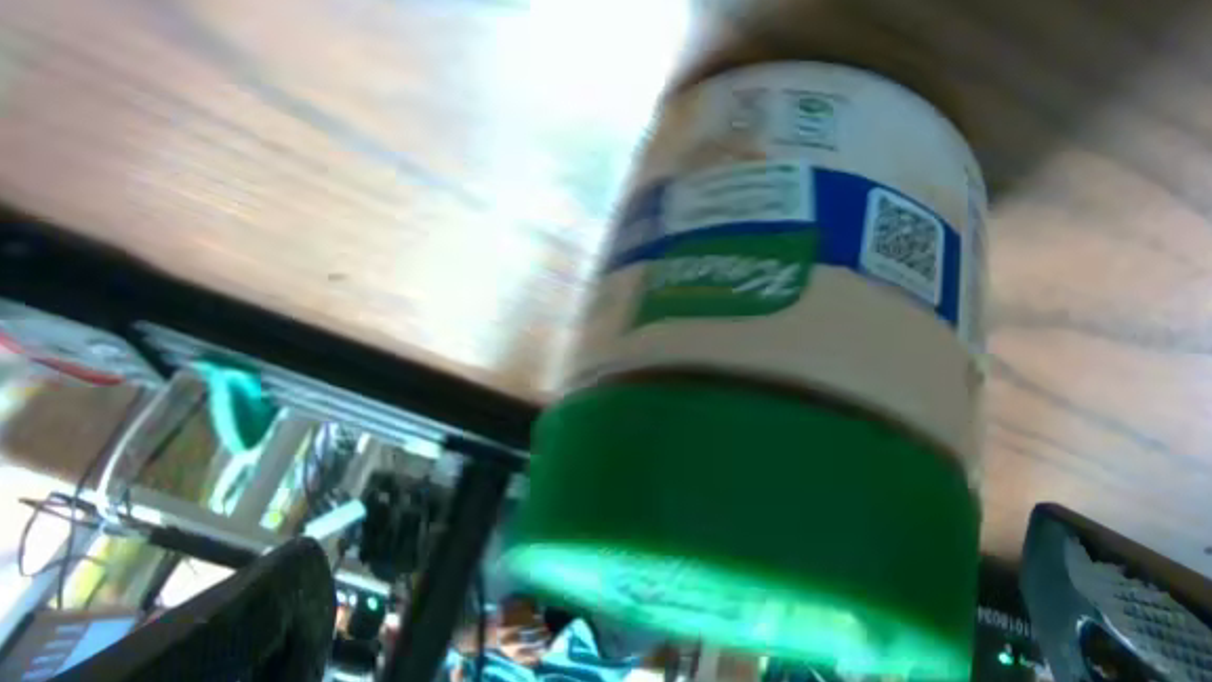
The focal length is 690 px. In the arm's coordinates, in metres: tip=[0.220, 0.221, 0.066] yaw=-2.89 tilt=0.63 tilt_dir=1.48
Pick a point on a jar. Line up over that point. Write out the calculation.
Jar: at (781, 329)
Spot straight below the gripper: (657, 576)
Error right in the image: about 0.009 m
Error up in the image: about 0.024 m
Image right, in the arm's axes = (cos(yaw), sin(yaw)) = (cos(-2.89), sin(-2.89)) = (-0.969, -0.249)
Image up, in the arm's axes = (-sin(yaw), cos(yaw)) = (0.249, -0.969)
Move = error right * image right + error up * image up = 0.009 * (-0.969, -0.249) + 0.024 * (0.249, -0.969) = (-0.003, -0.025) m
Goal = tip + move = (0.220, 0.221) + (-0.003, -0.025) = (0.217, 0.196) m
Length of the move = sqrt((-0.003)^2 + (-0.025)^2) = 0.025 m
Lined up before the move (within 0.02 m)? 0.025 >= 0.02, so no
